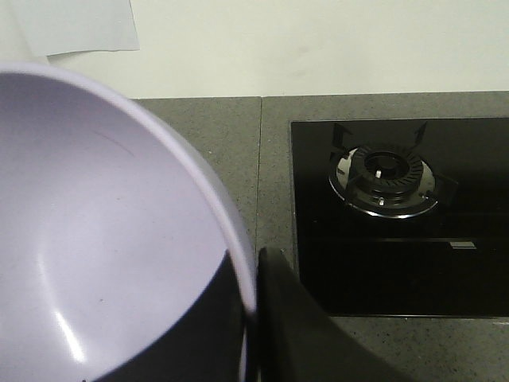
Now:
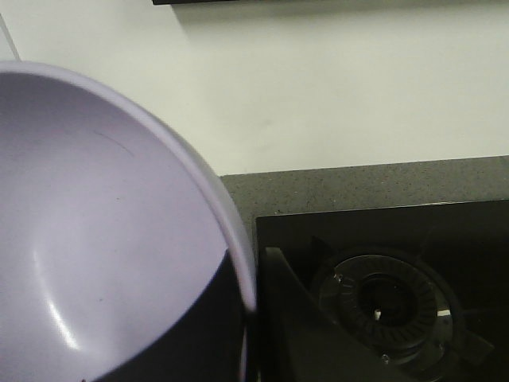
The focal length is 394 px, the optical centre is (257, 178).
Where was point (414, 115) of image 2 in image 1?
[422, 50]
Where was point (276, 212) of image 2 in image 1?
[307, 120]
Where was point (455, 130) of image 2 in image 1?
[455, 65]
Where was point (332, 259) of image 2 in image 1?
[348, 145]
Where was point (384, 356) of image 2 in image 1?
[380, 198]
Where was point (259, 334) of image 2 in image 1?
on the gripper
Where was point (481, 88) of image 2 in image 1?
[476, 28]
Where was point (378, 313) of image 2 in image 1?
[379, 172]
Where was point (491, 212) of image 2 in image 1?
[478, 125]
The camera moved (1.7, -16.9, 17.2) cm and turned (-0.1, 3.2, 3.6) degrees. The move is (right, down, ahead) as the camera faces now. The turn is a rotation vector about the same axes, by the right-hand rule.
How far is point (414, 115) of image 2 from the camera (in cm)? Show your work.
Match in image 1: (422, 50)
Lens distortion: small
Without the rotation = (422, 50) rotated by (0.1, -3.2, -3.6) degrees = (389, 43)
Parallax in y = 43 - 115 = -72 px
Pixels from centre = 43 - 178 = -135 px
Depth = (focal length * move down - pixels from centre * move ahead) / parallax = (394 * (-16.9) - (-135) * 17.2) / (-72) = (-6658.6 - (-2322)) / (-72) = -4336.6 / (-72) = 60.2 cm
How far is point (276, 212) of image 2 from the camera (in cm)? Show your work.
Match in image 1: (307, 120)
Lens distortion: small
Without the rotation = (307, 120) rotated by (0.1, -3.2, -3.6) degrees = (281, 117)
Parallax in y = 117 - 212 = -95 px
Pixels from centre = 117 - 178 = -61 px
Depth = (focal length * move down - pixels from centre * move ahead) / parallax = (394 * (-16.9) - (-61) * 17.2) / (-95) = (-6658.6 - (-1049.2)) / (-95) = -5609.4 / (-95) = 59.0 cm
